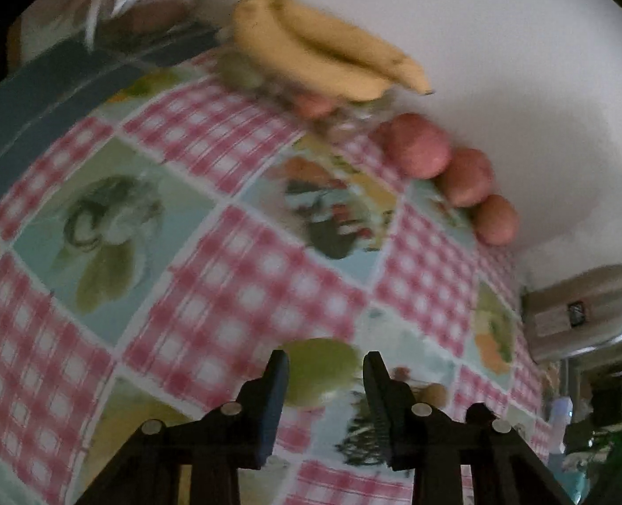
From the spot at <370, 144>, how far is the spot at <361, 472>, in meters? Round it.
0.31m
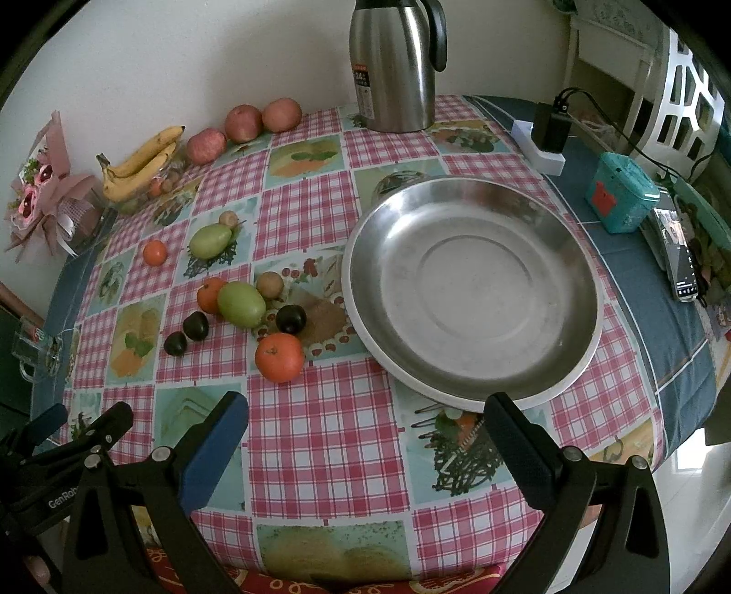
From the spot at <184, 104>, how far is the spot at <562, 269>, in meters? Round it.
0.68m
